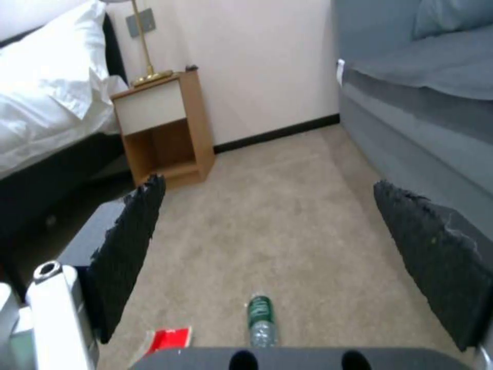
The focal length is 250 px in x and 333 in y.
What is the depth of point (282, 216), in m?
0.896
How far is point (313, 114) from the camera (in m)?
1.581
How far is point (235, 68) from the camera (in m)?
1.560
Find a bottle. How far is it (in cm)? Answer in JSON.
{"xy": [262, 320], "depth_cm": 49.1}
